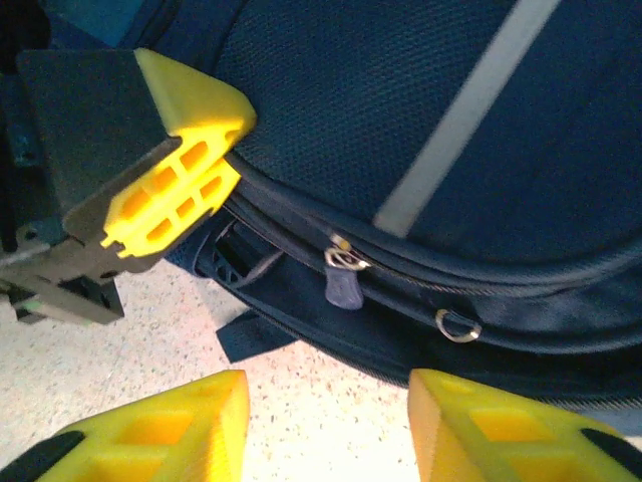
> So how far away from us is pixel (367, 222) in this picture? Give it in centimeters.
11.6 centimeters
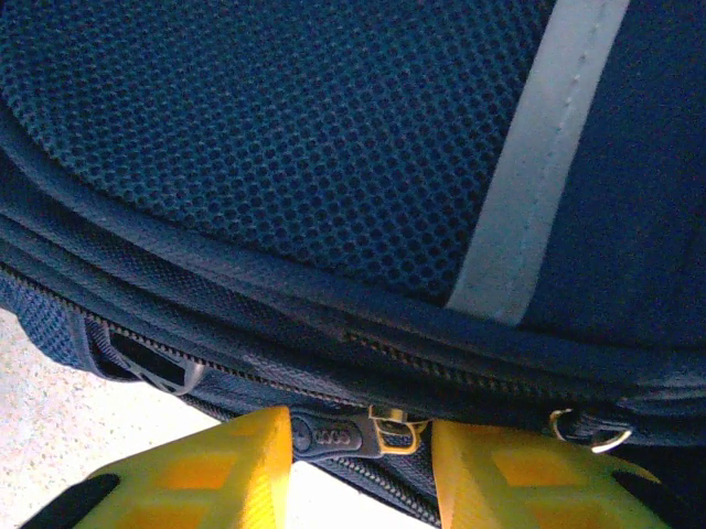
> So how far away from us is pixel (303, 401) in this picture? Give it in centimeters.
9.2 centimeters
